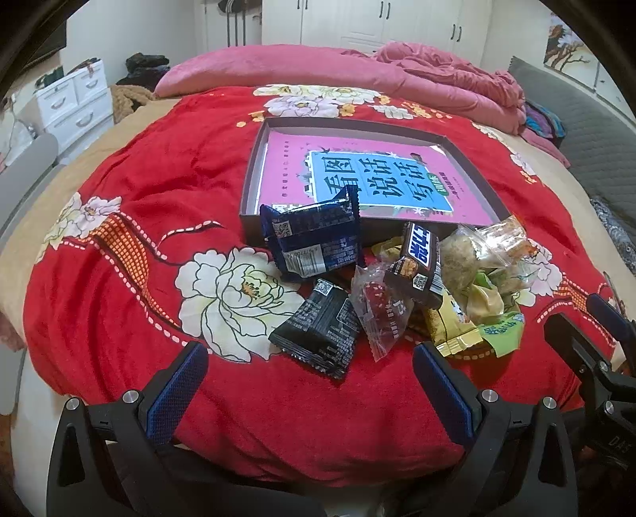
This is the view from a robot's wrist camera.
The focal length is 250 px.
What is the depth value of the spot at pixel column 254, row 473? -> The spot at pixel column 254, row 473 sits about 126 mm away.
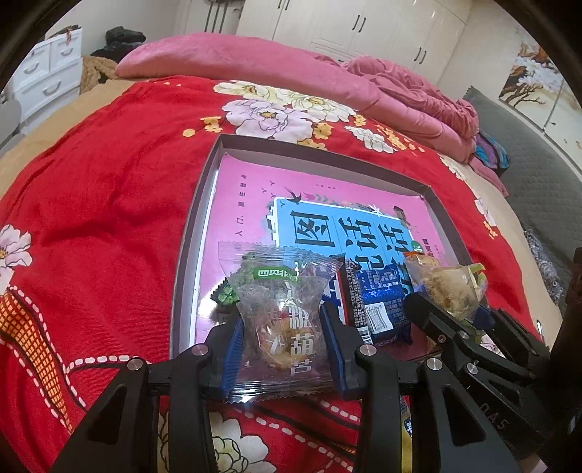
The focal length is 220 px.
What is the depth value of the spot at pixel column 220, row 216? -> The spot at pixel column 220, row 216 sits about 180 mm away.
